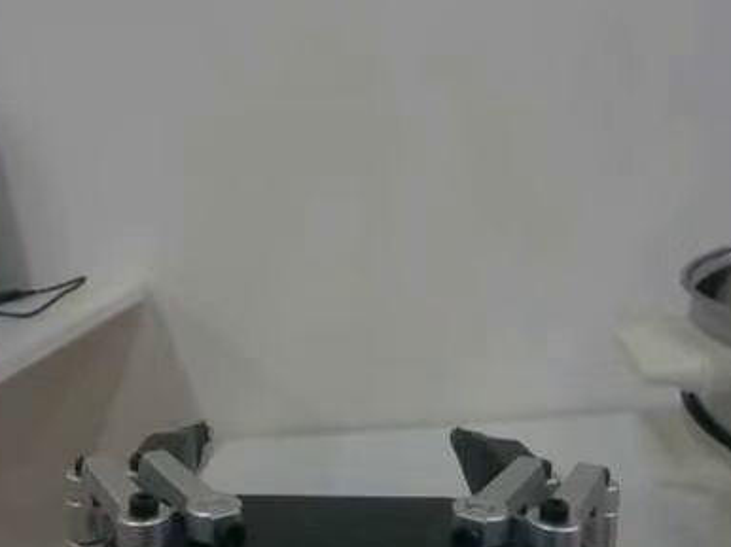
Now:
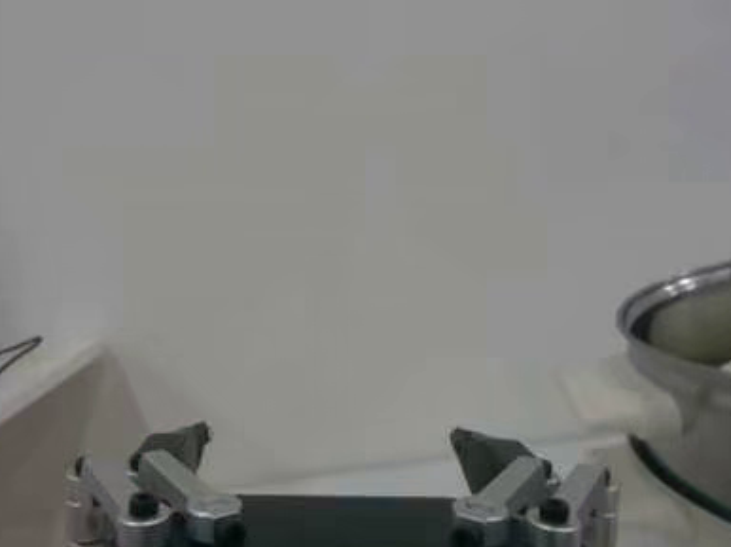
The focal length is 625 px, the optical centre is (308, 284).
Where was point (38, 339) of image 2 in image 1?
[83, 279]
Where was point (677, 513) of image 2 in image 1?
[730, 473]
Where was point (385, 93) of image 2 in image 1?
[443, 45]
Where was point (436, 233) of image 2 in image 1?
[486, 192]
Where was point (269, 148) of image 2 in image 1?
[321, 97]
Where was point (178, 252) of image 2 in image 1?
[224, 199]
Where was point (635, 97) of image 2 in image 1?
[706, 59]
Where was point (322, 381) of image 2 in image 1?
[361, 335]
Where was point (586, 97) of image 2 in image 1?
[653, 57]
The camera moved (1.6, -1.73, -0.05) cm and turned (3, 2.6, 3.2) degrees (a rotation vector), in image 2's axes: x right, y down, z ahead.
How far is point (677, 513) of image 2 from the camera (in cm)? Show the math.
Same point in image 1: (730, 473)
Lens distortion: small
Without the rotation = (730, 473) rotated by (-3, -2.6, -3.2) degrees = (707, 480)
Parallax in y = 480 - 513 = -33 px
Pixels from centre = 480 - 284 = 196 px
Depth = (focal length · move down - pixels from centre · move ahead) / parallax = (625 · (-1.73) - 196 · (-0.05)) / (-33) = (-1081.25 - (-9.8)) / (-33) = -1071.45 / (-33) = 32.5 cm
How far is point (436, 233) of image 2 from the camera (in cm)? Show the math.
Same point in image 1: (486, 192)
Lens distortion: small
Without the rotation = (486, 192) rotated by (-3, -2.6, -3.2) degrees = (450, 217)
Parallax in y = 217 - 233 = -16 px
Pixels from centre = 217 - 284 = -67 px
Depth = (focal length · move down - pixels from centre · move ahead) / parallax = (625 · (-1.73) - (-67) · (-0.05)) / (-16) = (-1081.25 - 3.35) / (-16) = -1084.6 / (-16) = 67.8 cm
